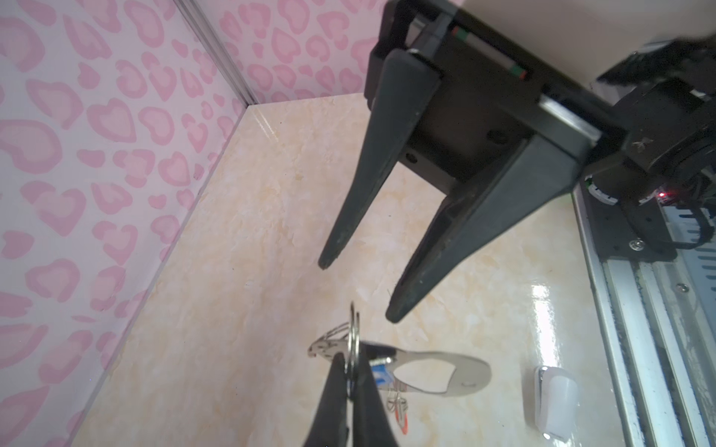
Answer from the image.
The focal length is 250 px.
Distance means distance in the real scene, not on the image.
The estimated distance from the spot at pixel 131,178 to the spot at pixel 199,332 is 0.311 meters.
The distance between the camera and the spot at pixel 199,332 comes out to 0.419 meters.
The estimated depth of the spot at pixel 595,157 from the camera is 0.091 meters.
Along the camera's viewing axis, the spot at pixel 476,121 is 0.095 meters out.
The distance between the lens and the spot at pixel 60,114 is 0.390 meters.
